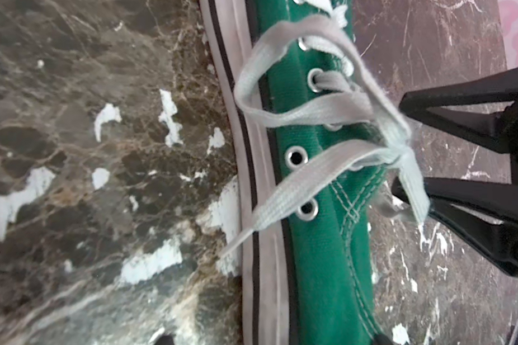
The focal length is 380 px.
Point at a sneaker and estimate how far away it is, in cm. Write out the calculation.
Location: (320, 131)
Edges: (232, 129), (399, 112)
Span in the image = √((399 − 232)² + (129 − 112)²) = 168 px
Physical span ≈ 6.9 cm
Distance from the camera = focal length × physical span ÷ span in the image = 380 × 6.9 ÷ 168 = 15.6 cm
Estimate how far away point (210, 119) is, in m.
0.16
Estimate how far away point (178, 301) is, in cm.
14.1
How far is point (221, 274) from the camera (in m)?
0.16
